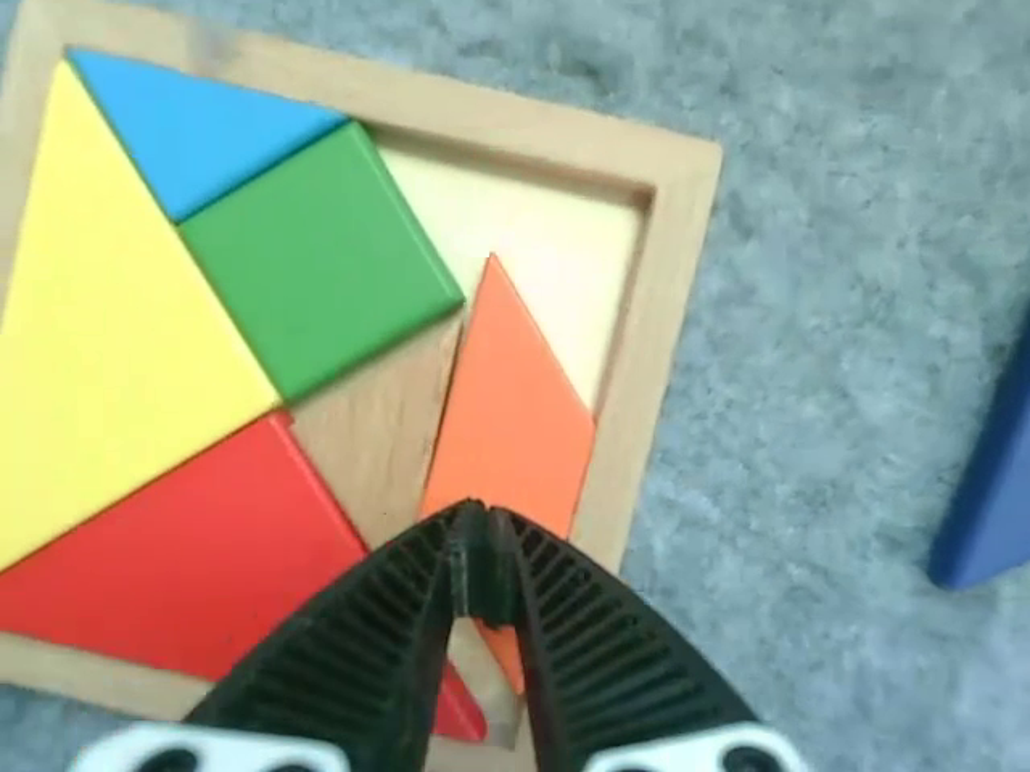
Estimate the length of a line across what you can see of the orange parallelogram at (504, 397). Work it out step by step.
True span: about 2.4 cm
Edge pixels: (452, 384), (591, 419)
Apparent span = sqrt((591 - 452)^2 + (419 - 384)^2) = 143 px
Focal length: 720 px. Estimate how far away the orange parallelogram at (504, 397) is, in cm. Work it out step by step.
Distance = focal length * true span / apparent span = 720 * 2.4 / 143 = 12.1 cm
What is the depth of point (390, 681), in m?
0.09
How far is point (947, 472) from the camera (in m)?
0.13
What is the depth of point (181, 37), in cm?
12.0
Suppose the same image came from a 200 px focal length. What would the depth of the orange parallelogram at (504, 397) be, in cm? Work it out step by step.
Distance = focal length * true span / apparent span = 200 * 2.4 / 143 = 3.4 cm
